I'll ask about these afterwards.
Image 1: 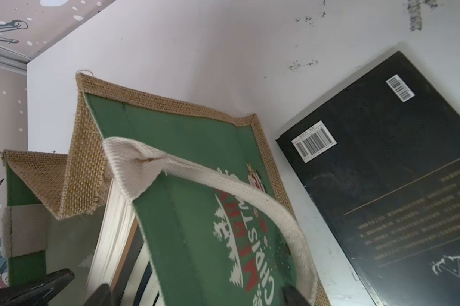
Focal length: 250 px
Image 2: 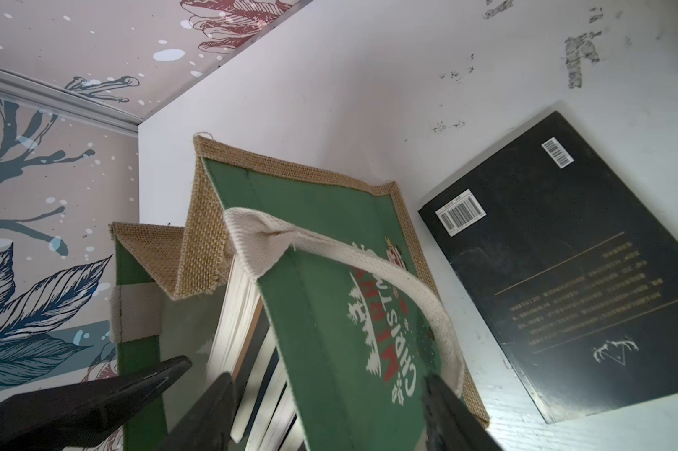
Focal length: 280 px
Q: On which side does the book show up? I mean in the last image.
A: right
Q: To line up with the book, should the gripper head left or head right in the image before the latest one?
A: right
